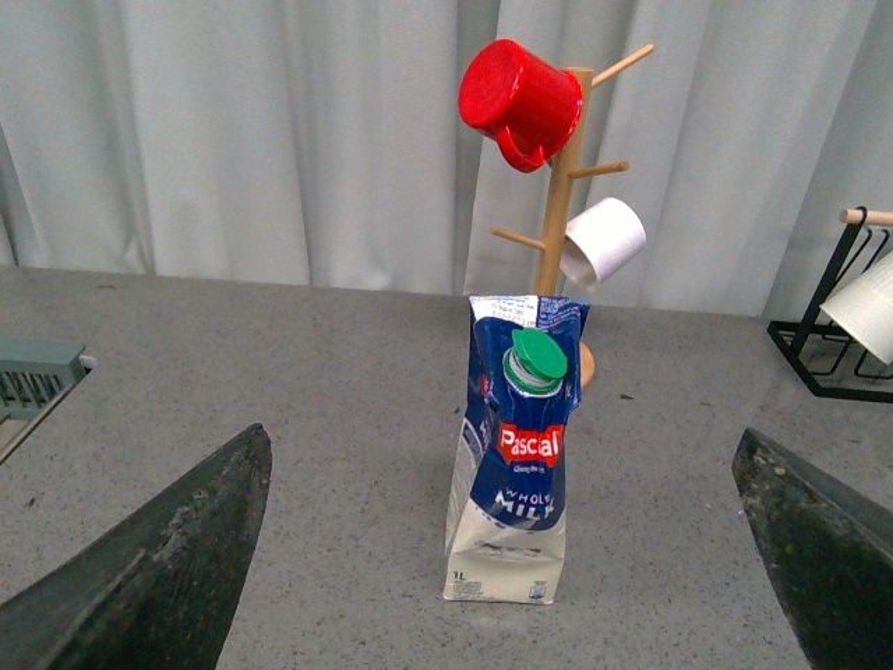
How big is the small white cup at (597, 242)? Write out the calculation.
Real size ≈ 8.9 cm
Opposite edges: (563, 273), (632, 211)
Size in the image = sqrt((632 - 563)^2 + (273 - 211)^2) = 93 px
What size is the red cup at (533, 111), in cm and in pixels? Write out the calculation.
Real size ≈ 9.3 cm
Opposite edges: (475, 57), (566, 142)
Size in the image = sqrt((566 - 475)^2 + (142 - 57)^2) = 125 px
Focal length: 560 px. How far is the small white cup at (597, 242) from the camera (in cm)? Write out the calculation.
Depth = focal length * real size / size in the image = 560 * 8.9 / 93 = 53.6 cm
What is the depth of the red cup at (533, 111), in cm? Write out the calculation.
Depth = focal length * real size / size in the image = 560 * 9.3 / 125 = 41.7 cm
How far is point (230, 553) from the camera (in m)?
0.084
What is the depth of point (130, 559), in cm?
6.6
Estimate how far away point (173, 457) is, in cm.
46.2
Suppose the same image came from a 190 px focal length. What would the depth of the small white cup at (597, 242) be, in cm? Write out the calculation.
Depth = focal length * real size / size in the image = 190 * 8.9 / 93 = 18.2 cm
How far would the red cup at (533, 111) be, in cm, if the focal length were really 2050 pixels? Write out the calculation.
Depth = focal length * real size / size in the image = 2050 * 9.3 / 125 = 152.5 cm
